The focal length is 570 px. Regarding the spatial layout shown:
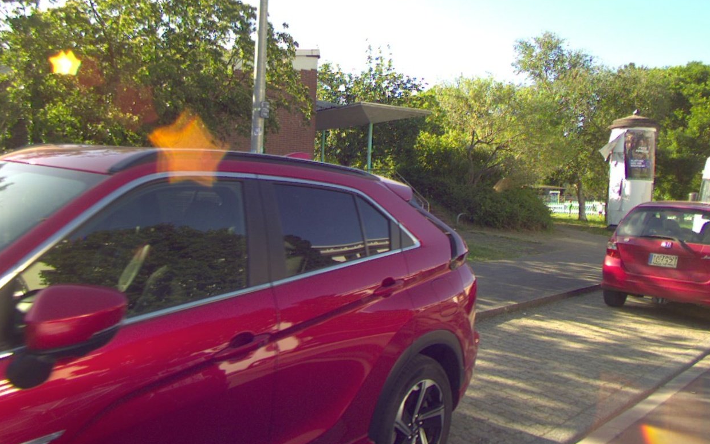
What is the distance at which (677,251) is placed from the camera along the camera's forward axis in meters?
7.82

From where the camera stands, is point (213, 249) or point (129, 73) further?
point (129, 73)

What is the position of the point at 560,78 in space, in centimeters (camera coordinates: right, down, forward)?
(957, -656, 2828)

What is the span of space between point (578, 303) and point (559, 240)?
889cm

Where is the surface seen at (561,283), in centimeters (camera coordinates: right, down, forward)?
(306, 88, 911)

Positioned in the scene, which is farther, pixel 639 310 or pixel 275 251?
pixel 639 310

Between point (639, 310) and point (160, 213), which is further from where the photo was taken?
point (639, 310)

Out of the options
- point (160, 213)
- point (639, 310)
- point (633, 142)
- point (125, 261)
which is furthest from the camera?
point (633, 142)

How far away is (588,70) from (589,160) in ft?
13.2

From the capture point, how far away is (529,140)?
18.7 m

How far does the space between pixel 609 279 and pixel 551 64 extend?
24359 mm

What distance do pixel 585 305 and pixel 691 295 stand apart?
1.20 metres

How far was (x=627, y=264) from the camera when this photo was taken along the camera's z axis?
26.8 feet

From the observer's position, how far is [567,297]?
8.66 m

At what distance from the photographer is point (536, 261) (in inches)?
459

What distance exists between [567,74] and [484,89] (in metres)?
11.4

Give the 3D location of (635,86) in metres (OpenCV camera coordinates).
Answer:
(12.21, -5.76, 26.76)

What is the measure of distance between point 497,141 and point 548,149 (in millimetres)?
1610

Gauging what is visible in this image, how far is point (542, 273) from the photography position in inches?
393

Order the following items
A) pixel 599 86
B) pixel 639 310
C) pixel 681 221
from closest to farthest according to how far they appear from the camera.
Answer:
pixel 639 310, pixel 681 221, pixel 599 86

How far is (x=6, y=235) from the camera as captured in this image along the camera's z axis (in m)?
1.56

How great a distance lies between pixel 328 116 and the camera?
21669 millimetres

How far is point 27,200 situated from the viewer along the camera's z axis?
170cm
